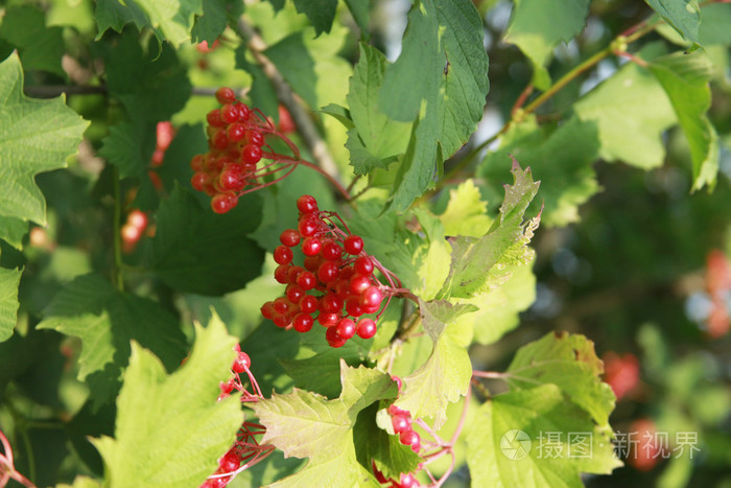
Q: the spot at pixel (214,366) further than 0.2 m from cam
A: Yes.
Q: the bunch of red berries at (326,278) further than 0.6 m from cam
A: No.
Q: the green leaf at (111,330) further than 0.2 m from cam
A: Yes.
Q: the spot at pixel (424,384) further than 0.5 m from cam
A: No.
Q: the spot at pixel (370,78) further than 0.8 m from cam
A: No.
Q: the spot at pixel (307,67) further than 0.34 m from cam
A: Yes.
